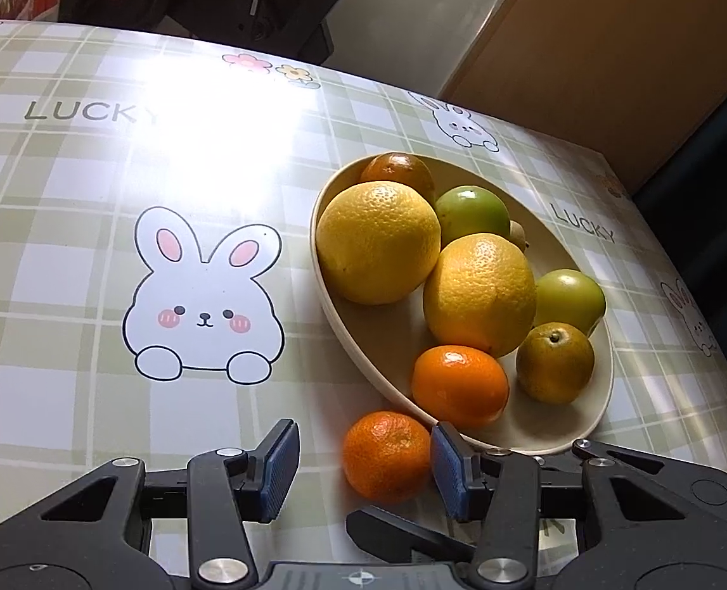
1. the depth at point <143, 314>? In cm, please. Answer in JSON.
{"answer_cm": 18.2}
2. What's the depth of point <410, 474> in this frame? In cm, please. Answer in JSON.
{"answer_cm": 16.3}
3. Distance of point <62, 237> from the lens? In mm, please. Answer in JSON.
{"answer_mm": 184}
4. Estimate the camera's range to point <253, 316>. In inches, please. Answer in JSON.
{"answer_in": 8.1}
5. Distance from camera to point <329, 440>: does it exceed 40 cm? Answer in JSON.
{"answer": false}
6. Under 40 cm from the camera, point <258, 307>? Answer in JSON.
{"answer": true}
